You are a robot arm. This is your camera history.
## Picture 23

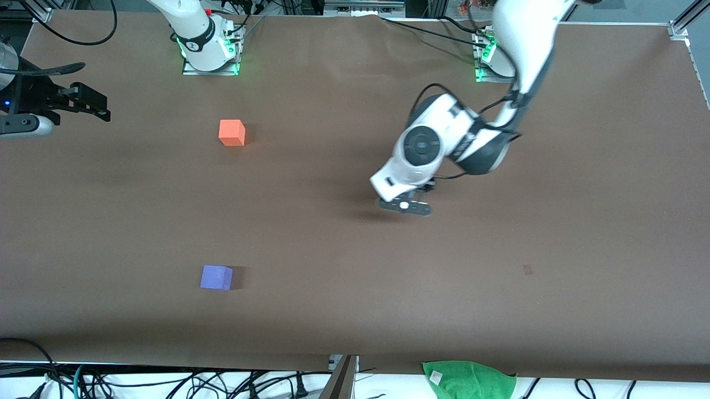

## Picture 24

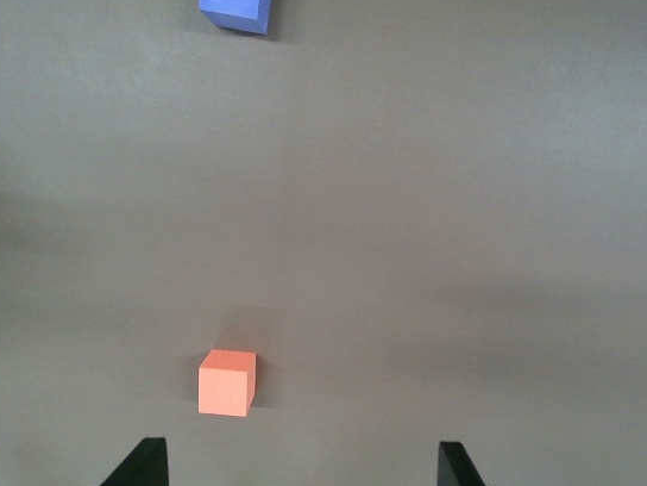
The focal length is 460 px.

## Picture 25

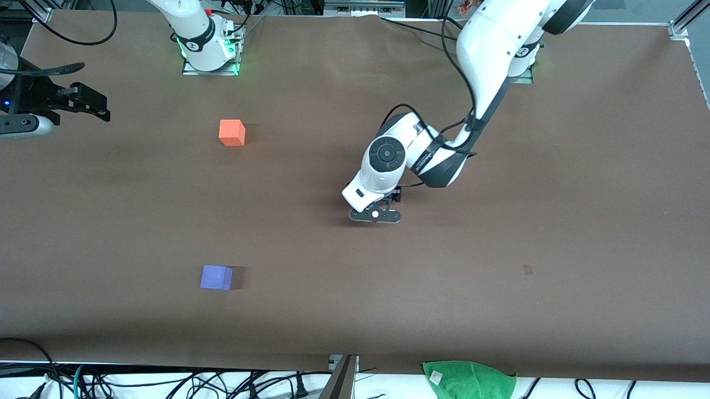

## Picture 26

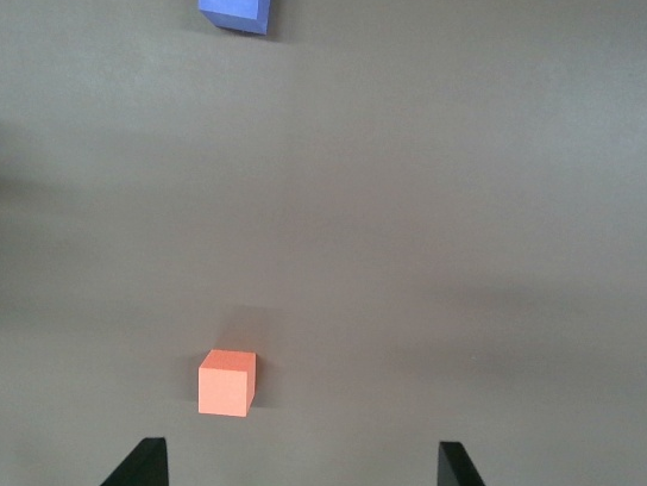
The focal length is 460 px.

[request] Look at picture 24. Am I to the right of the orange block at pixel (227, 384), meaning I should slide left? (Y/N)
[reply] Y
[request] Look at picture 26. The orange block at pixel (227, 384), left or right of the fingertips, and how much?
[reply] left 12.2 cm
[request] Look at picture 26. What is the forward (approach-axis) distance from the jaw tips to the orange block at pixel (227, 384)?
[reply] 40.0 cm
